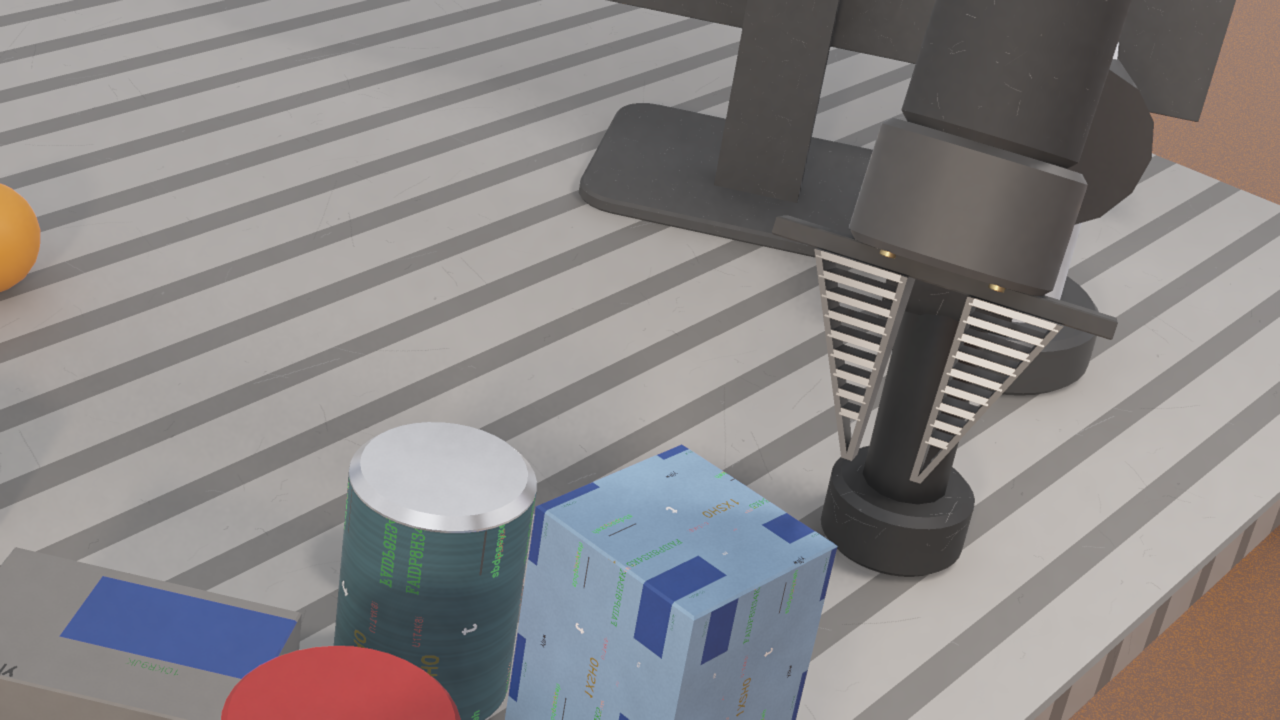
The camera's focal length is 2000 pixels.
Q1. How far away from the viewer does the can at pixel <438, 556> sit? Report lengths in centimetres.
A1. Roughly 76.1 centimeters.

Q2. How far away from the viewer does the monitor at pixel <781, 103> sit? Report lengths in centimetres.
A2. Roughly 125.8 centimeters.

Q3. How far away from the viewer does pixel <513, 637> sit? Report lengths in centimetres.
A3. Roughly 81.6 centimeters.

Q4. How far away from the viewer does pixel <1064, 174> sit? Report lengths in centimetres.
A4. Roughly 59.3 centimeters.

